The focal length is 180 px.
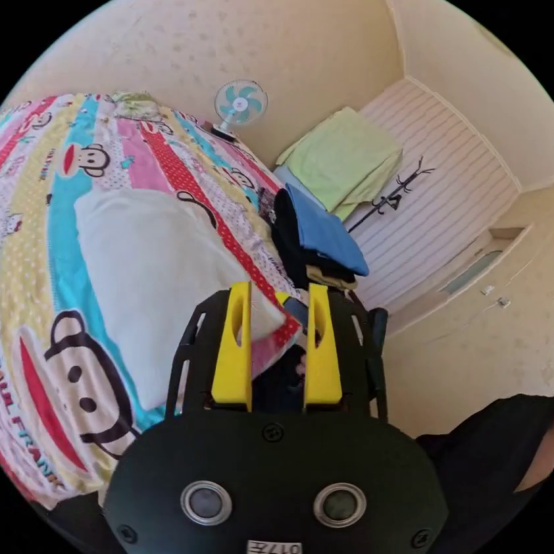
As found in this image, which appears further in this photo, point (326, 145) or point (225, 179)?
point (326, 145)

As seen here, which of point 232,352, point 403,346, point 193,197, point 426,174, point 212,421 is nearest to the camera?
point 212,421

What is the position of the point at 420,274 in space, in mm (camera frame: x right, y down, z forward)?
(1878, -65, 2002)

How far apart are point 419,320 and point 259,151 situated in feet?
7.69

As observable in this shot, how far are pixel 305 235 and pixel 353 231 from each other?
2.08 m

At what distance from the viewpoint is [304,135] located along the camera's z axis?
1909mm

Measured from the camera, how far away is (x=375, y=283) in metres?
2.35

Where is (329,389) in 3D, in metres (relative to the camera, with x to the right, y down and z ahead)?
(0.020, 0.043, 0.061)

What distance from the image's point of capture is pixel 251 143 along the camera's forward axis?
5.534 ft

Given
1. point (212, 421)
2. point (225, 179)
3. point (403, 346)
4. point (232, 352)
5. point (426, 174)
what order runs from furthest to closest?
1. point (426, 174)
2. point (403, 346)
3. point (225, 179)
4. point (232, 352)
5. point (212, 421)

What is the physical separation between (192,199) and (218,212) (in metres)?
0.09

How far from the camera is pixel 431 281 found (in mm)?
1865

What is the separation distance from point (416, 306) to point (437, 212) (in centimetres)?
121.3

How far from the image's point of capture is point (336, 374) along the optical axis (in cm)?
6.6

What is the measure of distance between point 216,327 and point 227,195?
65.0 cm

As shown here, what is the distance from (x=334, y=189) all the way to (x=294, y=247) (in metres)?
1.69

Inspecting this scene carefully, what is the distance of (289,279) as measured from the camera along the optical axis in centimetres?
55.7

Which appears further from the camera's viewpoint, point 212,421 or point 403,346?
point 403,346

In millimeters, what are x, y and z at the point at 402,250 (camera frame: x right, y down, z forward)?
(1615, -363, 2058)

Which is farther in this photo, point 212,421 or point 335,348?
point 335,348

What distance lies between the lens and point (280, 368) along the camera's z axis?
0.39 m

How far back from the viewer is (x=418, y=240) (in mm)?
1925

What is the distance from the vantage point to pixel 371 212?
1950 millimetres
